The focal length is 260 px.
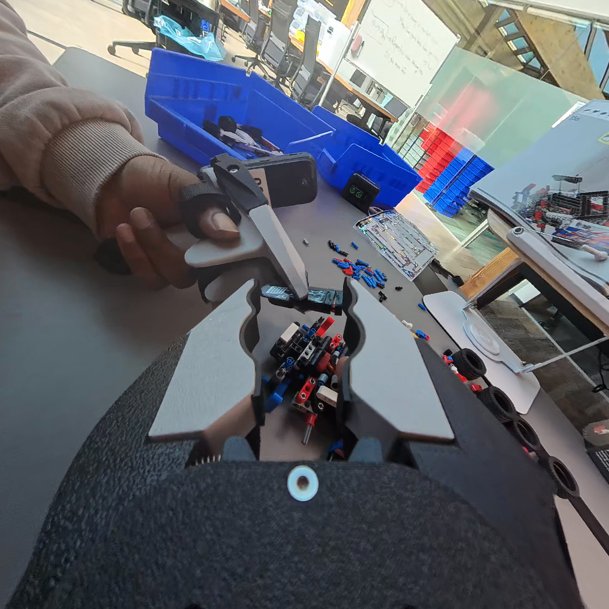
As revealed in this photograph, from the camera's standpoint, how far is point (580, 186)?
1.146 feet

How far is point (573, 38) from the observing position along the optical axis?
3187mm

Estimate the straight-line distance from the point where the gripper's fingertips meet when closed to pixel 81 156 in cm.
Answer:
17.6

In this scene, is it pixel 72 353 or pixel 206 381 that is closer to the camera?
pixel 206 381

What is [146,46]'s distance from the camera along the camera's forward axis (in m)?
2.32

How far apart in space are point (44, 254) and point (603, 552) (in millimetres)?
619

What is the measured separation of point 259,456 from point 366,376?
147 millimetres

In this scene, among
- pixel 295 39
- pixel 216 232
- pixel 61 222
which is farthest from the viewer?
pixel 295 39

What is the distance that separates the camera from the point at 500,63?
370.2 cm

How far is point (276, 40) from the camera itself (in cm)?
354.6

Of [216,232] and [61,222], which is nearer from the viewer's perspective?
[216,232]

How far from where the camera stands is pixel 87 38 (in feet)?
7.26

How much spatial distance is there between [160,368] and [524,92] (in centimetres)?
530.0

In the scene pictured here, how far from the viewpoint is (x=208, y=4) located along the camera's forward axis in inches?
71.66

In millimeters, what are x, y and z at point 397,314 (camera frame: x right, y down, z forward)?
(143, 15, 394)

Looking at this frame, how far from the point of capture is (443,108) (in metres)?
4.34

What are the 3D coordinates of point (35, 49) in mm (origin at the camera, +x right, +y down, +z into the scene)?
(-210, -199, 199)

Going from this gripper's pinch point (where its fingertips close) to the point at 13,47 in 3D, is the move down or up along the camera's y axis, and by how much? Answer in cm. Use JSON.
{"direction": "up", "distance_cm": 16.8}

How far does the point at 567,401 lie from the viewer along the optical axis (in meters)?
2.13

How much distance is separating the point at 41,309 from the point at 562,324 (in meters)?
4.56

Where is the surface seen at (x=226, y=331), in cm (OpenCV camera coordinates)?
(-2.9, 1.0, 9.4)

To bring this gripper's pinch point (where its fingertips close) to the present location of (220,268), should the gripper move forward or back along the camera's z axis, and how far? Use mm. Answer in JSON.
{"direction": "forward", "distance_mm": 35}

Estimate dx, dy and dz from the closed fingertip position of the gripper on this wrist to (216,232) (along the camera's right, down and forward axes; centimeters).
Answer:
(-5.3, -2.8, 0.0)

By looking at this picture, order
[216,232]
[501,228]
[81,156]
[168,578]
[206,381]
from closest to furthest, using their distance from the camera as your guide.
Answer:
1. [168,578]
2. [206,381]
3. [216,232]
4. [81,156]
5. [501,228]

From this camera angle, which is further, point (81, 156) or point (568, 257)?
point (568, 257)

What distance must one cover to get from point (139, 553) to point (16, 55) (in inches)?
12.12

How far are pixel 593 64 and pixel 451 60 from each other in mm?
1918
